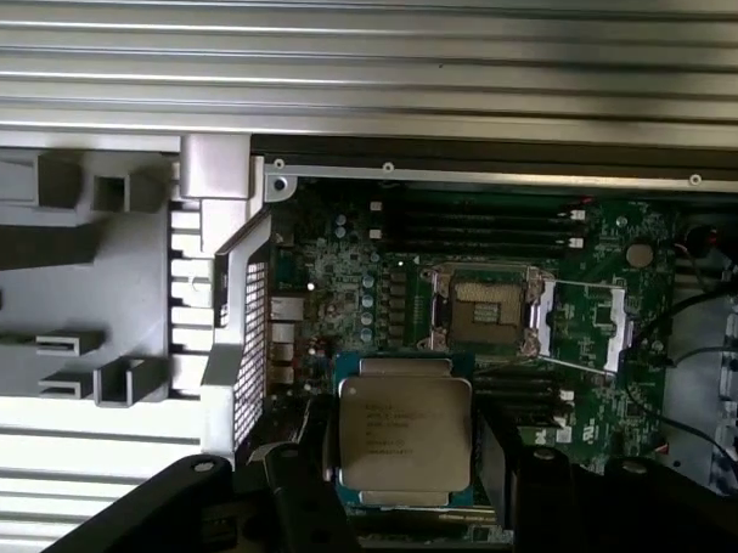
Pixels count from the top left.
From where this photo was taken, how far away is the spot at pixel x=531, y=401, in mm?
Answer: 372
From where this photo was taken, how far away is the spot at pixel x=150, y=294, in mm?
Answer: 388
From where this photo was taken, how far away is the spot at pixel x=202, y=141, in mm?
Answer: 219
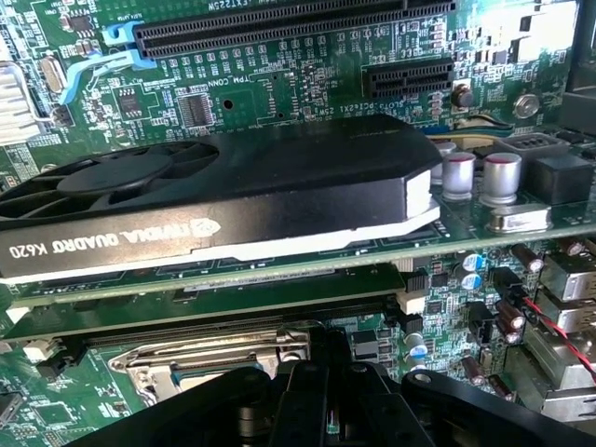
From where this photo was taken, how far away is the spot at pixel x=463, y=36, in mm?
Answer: 112
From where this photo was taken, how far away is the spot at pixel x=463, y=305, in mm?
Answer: 163
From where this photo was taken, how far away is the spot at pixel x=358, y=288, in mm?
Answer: 118
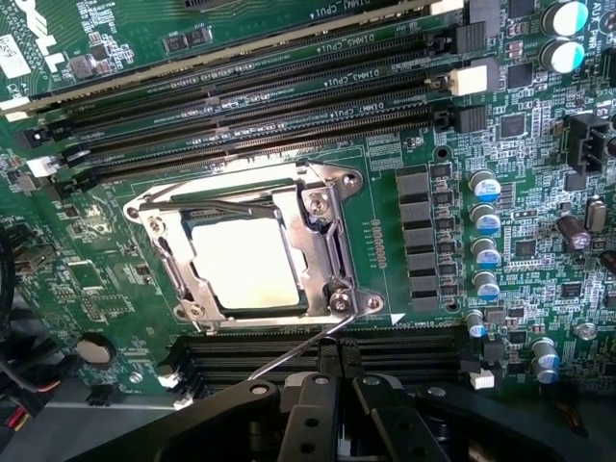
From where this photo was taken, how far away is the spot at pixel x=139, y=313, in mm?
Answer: 196
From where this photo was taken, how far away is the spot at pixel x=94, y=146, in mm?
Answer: 147
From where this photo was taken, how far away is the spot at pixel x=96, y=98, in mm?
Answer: 138
